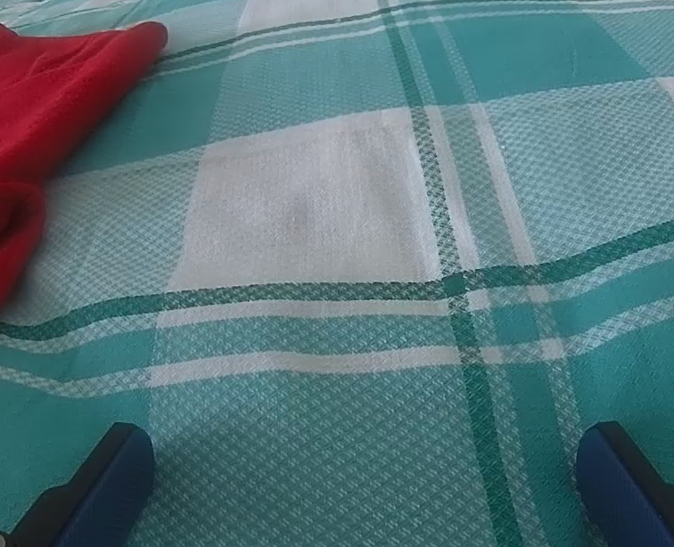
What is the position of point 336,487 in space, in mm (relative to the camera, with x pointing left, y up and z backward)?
(0, -41, -101)

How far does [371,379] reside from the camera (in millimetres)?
119

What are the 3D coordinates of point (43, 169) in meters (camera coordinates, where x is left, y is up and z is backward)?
(0.113, 0.040, -0.187)

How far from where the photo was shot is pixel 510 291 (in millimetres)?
132

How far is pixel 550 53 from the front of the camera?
204 mm

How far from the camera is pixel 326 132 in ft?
0.620

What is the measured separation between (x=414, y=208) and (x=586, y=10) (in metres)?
0.169

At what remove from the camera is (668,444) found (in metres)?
0.096

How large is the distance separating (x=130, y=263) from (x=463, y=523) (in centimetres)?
11.8

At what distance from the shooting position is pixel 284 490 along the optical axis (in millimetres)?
101

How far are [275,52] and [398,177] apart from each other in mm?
116

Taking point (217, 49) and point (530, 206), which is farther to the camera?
point (217, 49)

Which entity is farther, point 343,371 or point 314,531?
point 343,371

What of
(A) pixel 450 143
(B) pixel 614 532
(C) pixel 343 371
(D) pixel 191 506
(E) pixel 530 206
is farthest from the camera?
(A) pixel 450 143

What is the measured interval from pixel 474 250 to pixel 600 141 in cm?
6.5

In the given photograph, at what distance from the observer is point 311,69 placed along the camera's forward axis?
223 mm

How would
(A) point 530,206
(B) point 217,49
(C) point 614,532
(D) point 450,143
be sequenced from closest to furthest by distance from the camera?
1. (C) point 614,532
2. (A) point 530,206
3. (D) point 450,143
4. (B) point 217,49

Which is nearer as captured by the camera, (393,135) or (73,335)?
(73,335)

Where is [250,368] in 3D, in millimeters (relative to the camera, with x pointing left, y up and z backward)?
(20, -22, -125)

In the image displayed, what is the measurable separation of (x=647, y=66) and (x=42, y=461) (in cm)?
24.7

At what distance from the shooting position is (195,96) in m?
0.225

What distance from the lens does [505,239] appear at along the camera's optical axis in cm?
14.4

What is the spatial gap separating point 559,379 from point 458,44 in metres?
0.162
